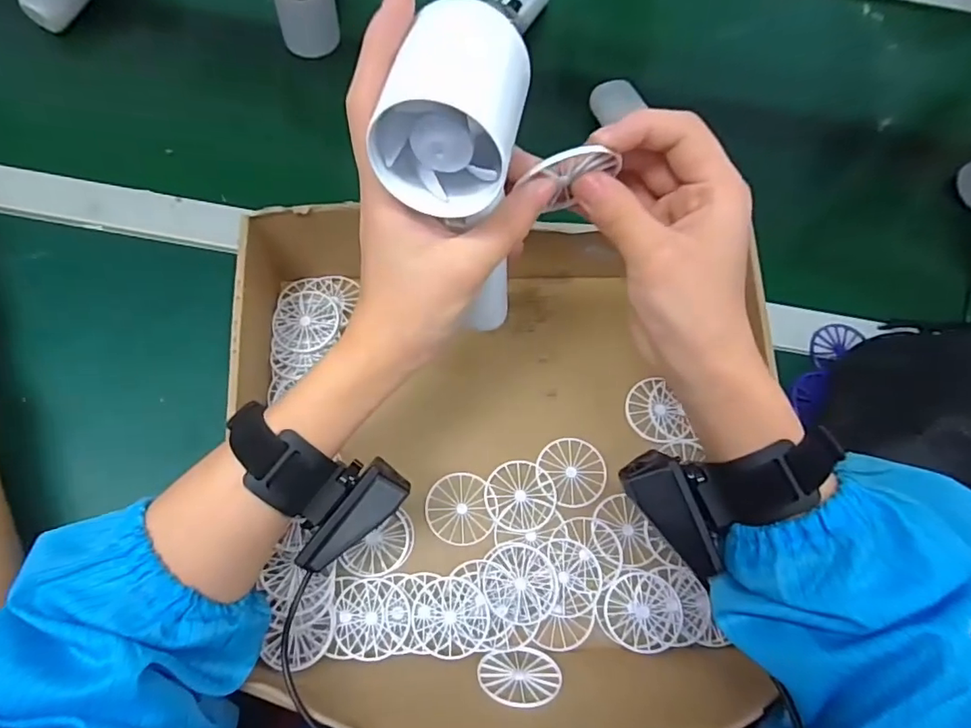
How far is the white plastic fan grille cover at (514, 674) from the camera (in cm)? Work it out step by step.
Edges: (477, 676), (562, 676)
Physical span ≈ 5.3 cm
Span in the image = 562 - 477 = 85 px
Focal length ≈ 540 px
Distance from the camera = focal length * physical span / span in the image = 540 * 5.3 / 85 = 33.7 cm
